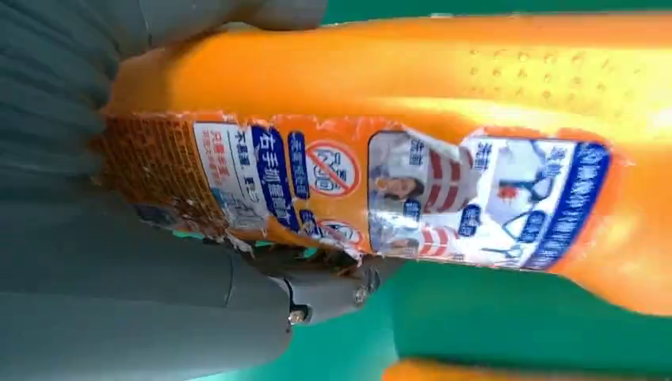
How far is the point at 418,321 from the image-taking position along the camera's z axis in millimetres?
222

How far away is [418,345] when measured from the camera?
0.24 metres

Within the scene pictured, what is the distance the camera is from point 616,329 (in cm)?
17.1

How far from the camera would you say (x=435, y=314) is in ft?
0.70

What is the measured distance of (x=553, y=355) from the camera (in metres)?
0.20

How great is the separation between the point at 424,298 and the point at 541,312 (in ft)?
0.20

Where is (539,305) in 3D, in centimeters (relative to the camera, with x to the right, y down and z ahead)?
(10.7, 5.9, 18.0)

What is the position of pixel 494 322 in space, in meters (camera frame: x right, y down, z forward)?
(0.092, 0.075, 0.199)

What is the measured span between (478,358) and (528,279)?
7.9 centimetres

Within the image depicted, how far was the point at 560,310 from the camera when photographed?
0.18 m

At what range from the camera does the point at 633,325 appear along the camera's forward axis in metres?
0.17

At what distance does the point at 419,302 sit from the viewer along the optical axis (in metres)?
0.21

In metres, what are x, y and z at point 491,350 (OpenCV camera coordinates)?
(0.097, 0.098, 0.212)

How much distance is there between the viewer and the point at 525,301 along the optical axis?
0.596 feet
